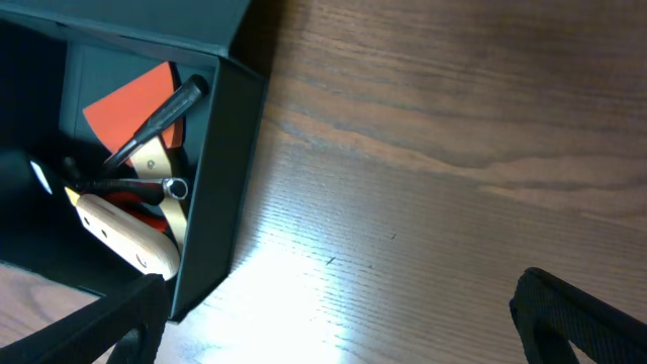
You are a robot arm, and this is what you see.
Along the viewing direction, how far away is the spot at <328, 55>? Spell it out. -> twenty-seven centimetres
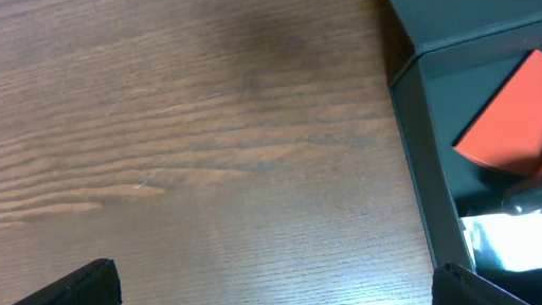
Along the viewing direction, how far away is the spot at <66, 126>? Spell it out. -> thirty-one centimetres
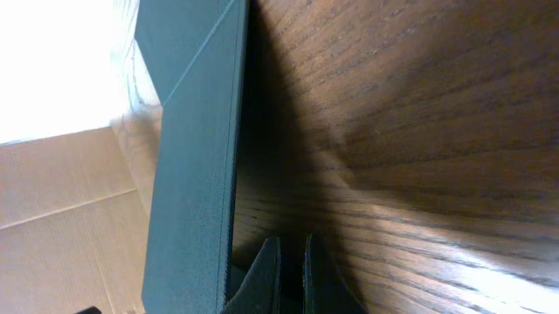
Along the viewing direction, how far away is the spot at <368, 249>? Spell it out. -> eleven centimetres
